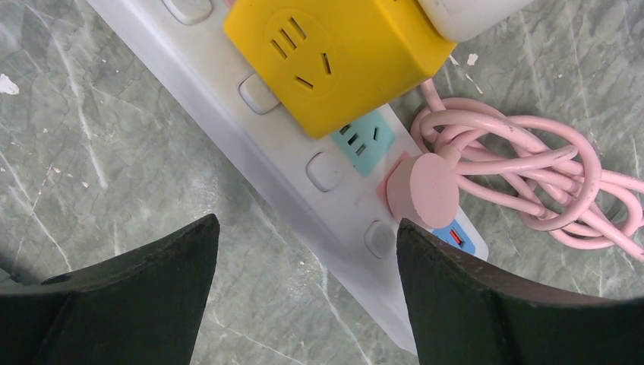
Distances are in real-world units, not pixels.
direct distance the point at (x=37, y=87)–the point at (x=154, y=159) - 0.068 m
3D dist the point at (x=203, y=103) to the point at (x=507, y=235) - 0.214 m
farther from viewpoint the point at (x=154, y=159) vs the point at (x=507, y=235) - the point at (x=507, y=235)
